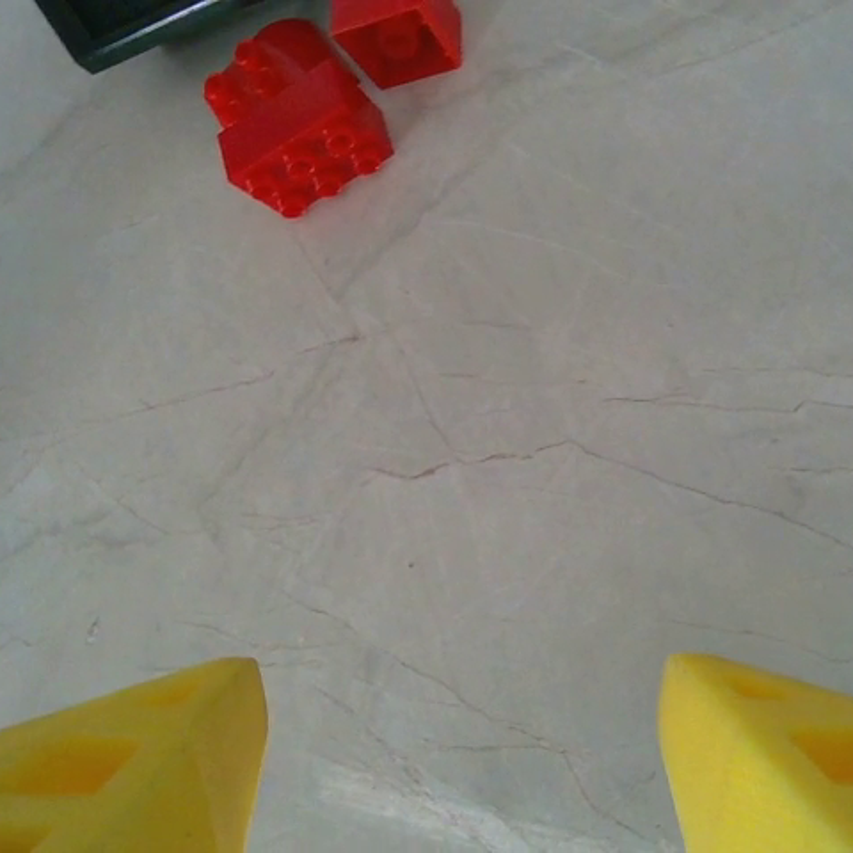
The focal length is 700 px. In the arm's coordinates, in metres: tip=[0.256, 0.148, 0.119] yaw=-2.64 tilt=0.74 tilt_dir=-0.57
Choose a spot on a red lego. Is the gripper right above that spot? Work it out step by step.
Red lego: pixel (404, 39)
Where the gripper would land: (618, 619)
Gap right in the image ≈ -0.053 m
Gap up in the image ≈ 0.180 m
Image right, in the arm's axes = (cos(yaw), sin(yaw)) = (cos(-2.64), sin(-2.64)) = (-0.877, -0.481)
Image up, in the arm's axes = (-sin(yaw), cos(yaw)) = (0.481, -0.877)
Move = gap right × image right + gap up × image up = -0.053 × (-0.877, -0.481) + 0.180 × (0.481, -0.877) = (0.133, -0.132) m
Goal = tip + move = (0.256, 0.148) + (0.133, -0.132) = (0.389, 0.016) m
Length of the move = √(0.133² + (-0.132)²) = 0.187 m
Lined up (within 0.02 m)? 0.187 ≥ 0.02, so no
